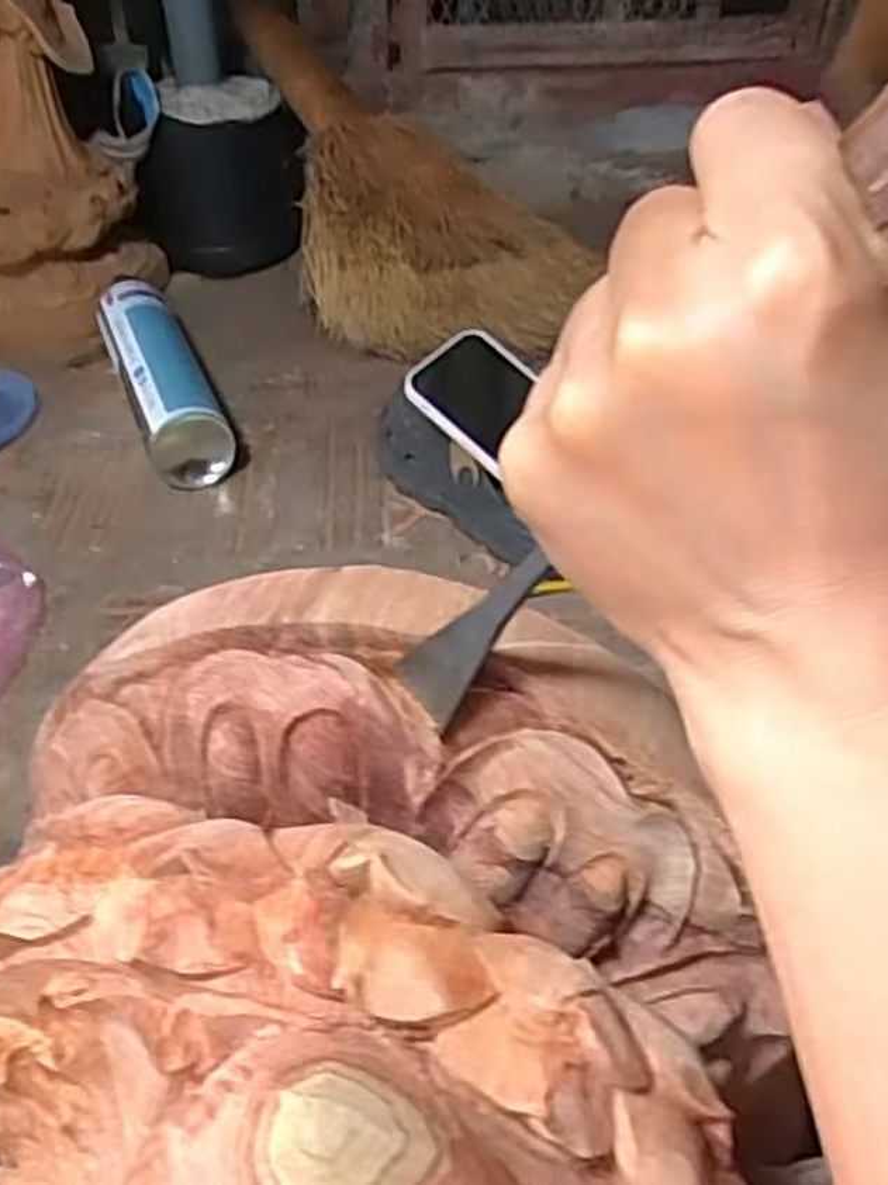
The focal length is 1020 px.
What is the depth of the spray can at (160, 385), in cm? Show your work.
Opposite edges: (116, 281), (212, 486)
Physical size ~ 18.8 cm
Apparent size = sqrt((212 - 116)**2 + (486 - 281)**2) = 226 px
Depth = focal length * physical size / apparent size = 1020 * 18.8 / 226 = 84.8 cm
